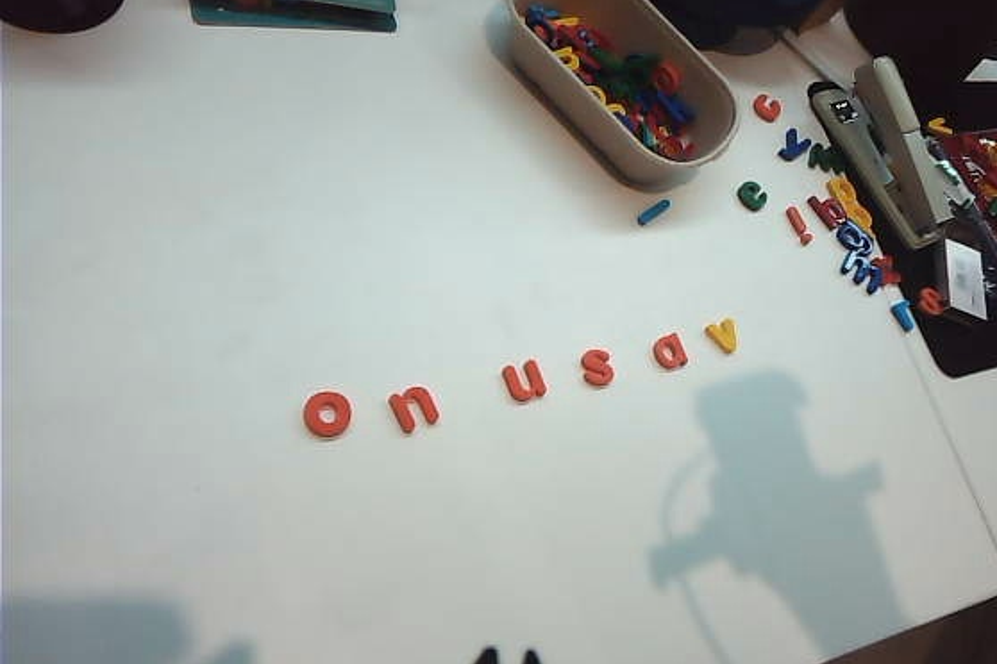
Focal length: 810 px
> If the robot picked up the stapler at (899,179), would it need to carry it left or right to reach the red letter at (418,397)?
left
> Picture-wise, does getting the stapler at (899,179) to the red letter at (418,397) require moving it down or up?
down
